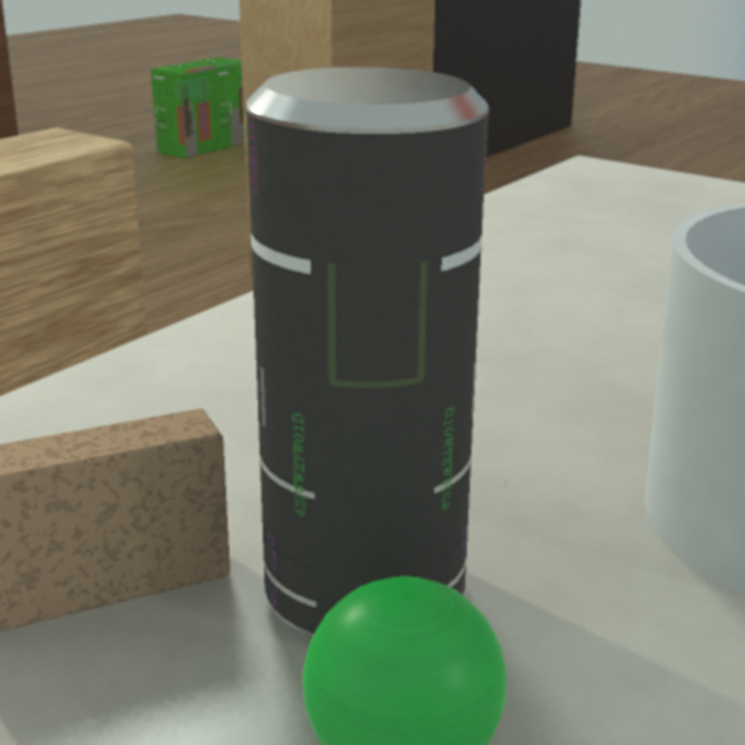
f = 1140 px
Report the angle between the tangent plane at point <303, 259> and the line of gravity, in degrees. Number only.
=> 0
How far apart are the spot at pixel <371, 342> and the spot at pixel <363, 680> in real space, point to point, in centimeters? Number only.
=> 7.1
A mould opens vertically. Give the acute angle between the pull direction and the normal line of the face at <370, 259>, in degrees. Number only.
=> 90
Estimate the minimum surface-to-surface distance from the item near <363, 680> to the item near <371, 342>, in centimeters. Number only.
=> 1.4
